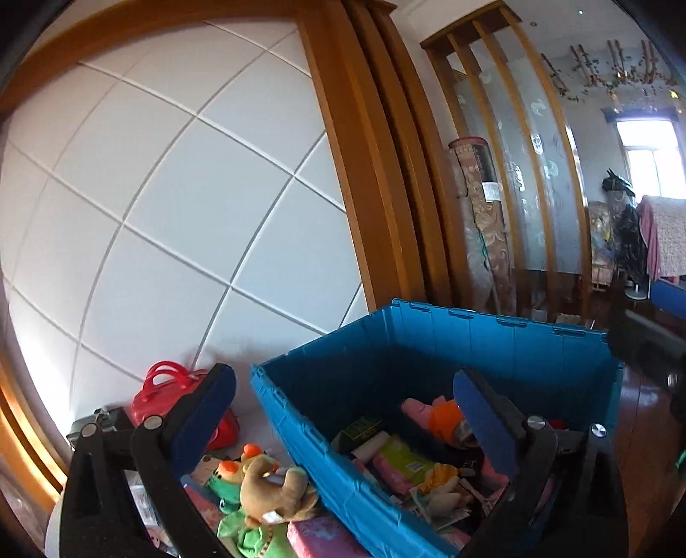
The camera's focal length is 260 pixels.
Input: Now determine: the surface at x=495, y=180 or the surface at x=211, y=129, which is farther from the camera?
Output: The surface at x=495, y=180 lies farther out.
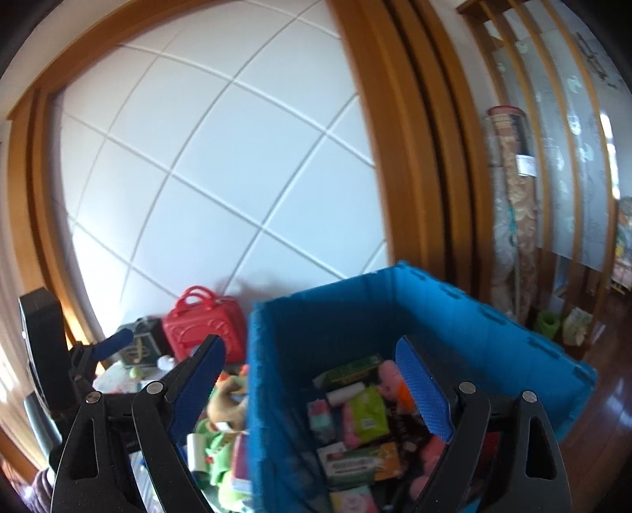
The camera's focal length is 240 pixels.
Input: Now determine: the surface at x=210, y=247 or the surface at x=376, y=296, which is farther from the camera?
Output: The surface at x=210, y=247 lies farther out.
